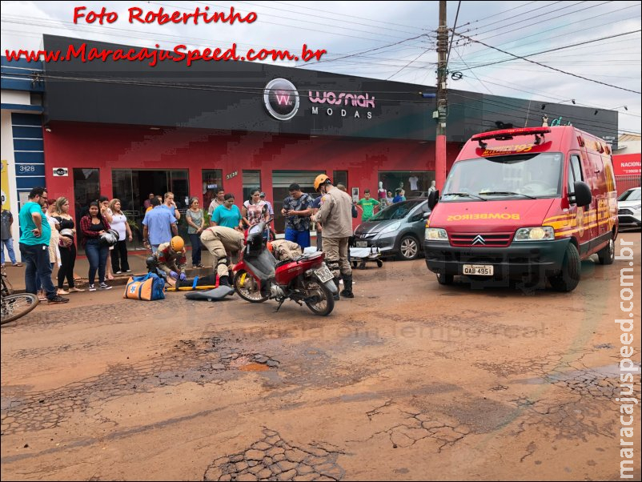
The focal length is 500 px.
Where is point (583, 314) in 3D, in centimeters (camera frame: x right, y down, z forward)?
(324, 90, 619)

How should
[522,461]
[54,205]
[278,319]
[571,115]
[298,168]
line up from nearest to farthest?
[522,461]
[278,319]
[54,205]
[298,168]
[571,115]

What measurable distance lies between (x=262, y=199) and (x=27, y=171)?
669 cm

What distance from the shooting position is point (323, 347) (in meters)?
5.25

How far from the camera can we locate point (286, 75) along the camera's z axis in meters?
16.3

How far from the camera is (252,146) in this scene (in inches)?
663

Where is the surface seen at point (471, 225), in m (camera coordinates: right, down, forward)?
(2.19, -0.23, 7.28)

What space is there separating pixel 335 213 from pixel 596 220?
4.52 m

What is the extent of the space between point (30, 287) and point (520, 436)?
7.82 meters

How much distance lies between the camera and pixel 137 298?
839cm

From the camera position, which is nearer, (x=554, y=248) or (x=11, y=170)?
(x=554, y=248)

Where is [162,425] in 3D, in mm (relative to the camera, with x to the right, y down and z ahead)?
(-1135, 1318, 3590)

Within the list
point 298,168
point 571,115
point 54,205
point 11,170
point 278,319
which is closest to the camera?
point 278,319

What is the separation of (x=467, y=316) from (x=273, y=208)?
39.2 ft

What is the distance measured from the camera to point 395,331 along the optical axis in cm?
582

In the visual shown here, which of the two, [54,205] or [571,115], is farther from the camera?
[571,115]

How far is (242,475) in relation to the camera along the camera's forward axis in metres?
2.91

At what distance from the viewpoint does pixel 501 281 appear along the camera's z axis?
7.58 m

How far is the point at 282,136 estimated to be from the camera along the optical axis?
683 inches

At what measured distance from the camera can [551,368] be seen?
4.36 m

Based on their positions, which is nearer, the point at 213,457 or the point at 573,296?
the point at 213,457

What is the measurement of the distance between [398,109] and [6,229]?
13253 mm

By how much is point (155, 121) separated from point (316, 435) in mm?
12247
